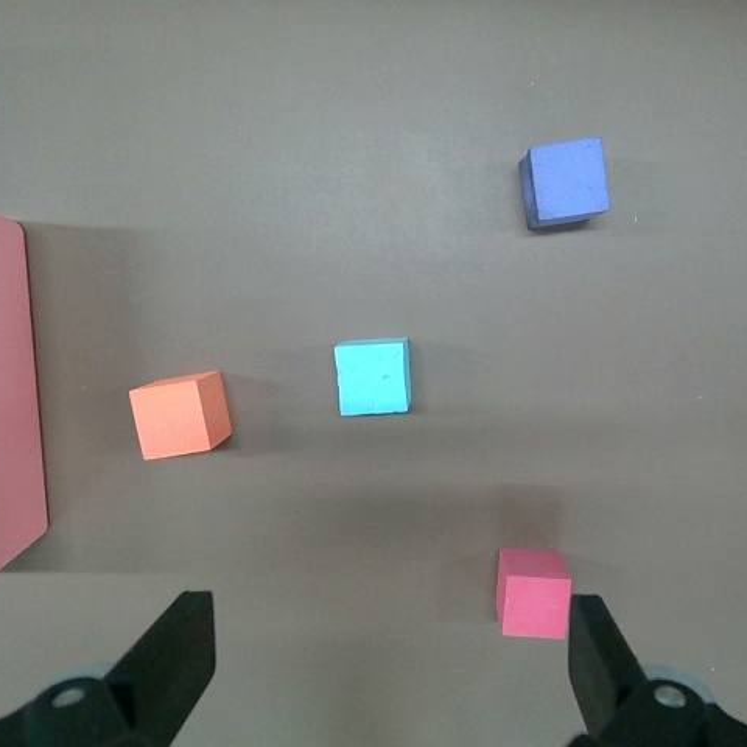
1. Quick one, camera's view: which side of the orange cube near column 181, row 413 is farther from the gripper, right or left?
left
2. Viewed from the camera, which direction does the orange cube near column 181, row 413 move if it trades places with the blue block near column 564, row 175: right or left?
right
3. Suppose the photo fades out column by column, beginning on the left. Is the blue block near column 564, row 175 gone before the middle of the picture?
no
